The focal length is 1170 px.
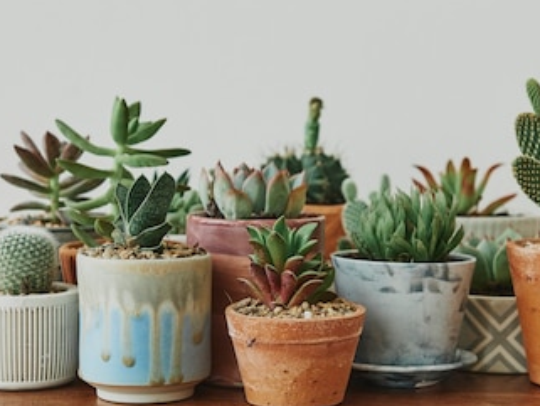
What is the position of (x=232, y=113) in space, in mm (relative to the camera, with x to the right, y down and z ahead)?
(-60, -145, 1912)

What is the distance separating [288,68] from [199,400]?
0.90 metres

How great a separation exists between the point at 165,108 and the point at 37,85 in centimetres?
21

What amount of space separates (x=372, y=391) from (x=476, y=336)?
0.16 meters

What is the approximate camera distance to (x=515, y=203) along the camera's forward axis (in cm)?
194

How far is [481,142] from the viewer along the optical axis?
187cm

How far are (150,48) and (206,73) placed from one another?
0.10 m

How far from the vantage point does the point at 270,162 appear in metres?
1.41

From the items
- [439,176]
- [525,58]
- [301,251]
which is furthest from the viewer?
[525,58]

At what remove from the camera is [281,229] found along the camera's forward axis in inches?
42.4

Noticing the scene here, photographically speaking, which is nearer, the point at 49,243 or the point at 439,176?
the point at 49,243

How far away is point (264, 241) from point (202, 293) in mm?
86

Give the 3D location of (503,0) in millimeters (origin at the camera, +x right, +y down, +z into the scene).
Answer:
(373, -322, 1862)

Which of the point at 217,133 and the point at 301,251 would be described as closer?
the point at 301,251

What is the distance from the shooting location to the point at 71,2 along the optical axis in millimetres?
1922

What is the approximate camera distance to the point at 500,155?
1.87 metres

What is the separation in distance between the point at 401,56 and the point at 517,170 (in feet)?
2.56

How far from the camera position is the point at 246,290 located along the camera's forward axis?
114 centimetres

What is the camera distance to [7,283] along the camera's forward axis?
3.76 feet

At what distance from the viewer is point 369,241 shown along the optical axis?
1164 millimetres

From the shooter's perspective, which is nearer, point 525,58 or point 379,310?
point 379,310

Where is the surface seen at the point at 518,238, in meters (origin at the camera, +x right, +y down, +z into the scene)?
(0.28, 0.04, 1.31)

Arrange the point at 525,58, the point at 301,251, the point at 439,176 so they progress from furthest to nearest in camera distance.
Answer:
the point at 525,58
the point at 439,176
the point at 301,251
